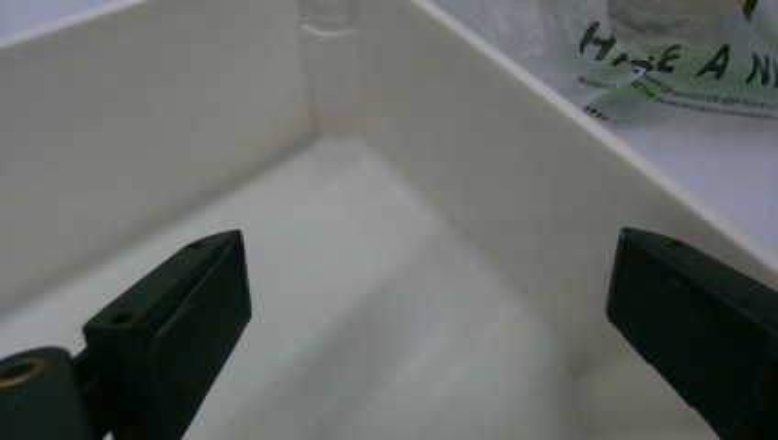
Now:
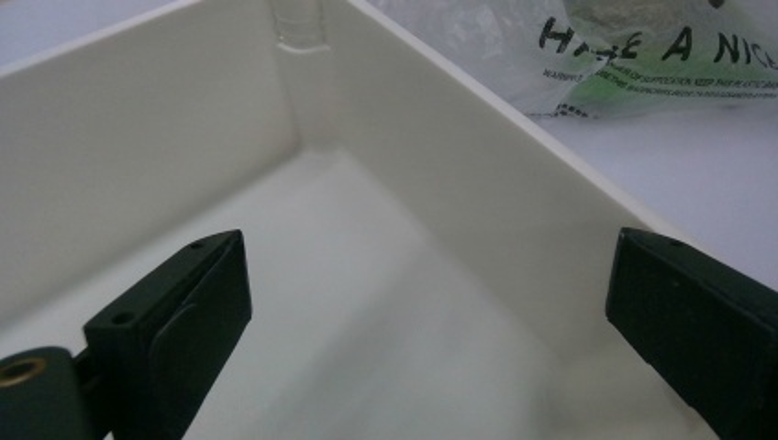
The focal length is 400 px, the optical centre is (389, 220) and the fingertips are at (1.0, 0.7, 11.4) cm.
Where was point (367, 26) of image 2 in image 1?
[404, 8]
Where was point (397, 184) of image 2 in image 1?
[416, 174]
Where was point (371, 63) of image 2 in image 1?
[404, 48]
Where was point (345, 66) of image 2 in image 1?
[373, 52]
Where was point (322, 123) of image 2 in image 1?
[341, 111]
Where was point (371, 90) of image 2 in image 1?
[400, 77]
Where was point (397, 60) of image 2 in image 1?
[434, 44]
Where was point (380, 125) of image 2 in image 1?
[406, 113]
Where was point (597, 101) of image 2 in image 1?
[620, 107]
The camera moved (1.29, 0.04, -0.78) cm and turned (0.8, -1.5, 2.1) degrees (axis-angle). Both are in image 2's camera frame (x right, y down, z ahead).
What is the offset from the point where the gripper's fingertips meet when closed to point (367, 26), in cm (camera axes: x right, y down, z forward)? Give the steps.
Match in image 1: (404, 8)
Lens distortion: small
With the camera's turn undone = (404, 8) rotated by (-0.8, 1.5, -2.1) degrees = (407, 14)
Parallax in x = 407 - 367 = 40 px
Pixels from centre = 407 - 389 = 18 px
Depth = (focal length * move right - pixels from centre * move ahead) / parallax = (400 * 1.29 - 18 * (-0.78)) / 40 = (516 - (-14.04)) / 40 = 530.04 / 40 = 13.3 cm
Right of the camera = (x - centre x) * depth / focal length = (367 - 389) * 13.3 / 400 = -0.7 cm
Down from the camera = (y - centre y) * depth / focal length = (26 - 220) * 13.3 / 400 = -6.5 cm
From the fingertips = (right, down, depth) - fingertips = (-0.7, -6.5, 13.3) - (1.0, 0.7, 11.4) = (-1.7, -7.2, 1.9) cm
Between the fingers? no
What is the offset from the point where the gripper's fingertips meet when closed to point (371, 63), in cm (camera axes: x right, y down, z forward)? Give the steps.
Match in image 1: (404, 48)
Lens distortion: small
With the camera's turn undone = (404, 48) rotated by (-0.8, 1.5, -2.1) degrees = (408, 54)
Parallax in x = 408 - 371 = 37 px
Pixels from centre = 408 - 389 = 19 px
Depth = (focal length * move right - pixels from centre * move ahead) / parallax = (400 * 1.29 - 19 * (-0.78)) / 37 = (516 - (-14.82)) / 37 = 530.82 / 37 = 14.3 cm
Right of the camera = (x - centre x) * depth / focal length = (371 - 389) * 14.3 / 400 = -0.6 cm
Down from the camera = (y - centre y) * depth / focal length = (63 - 220) * 14.3 / 400 = -5.6 cm
From the fingertips = (right, down, depth) - fingertips = (-0.6, -5.6, 14.3) - (1.0, 0.7, 11.4) = (-1.6, -6.3, 2.9) cm
Between the fingers? no
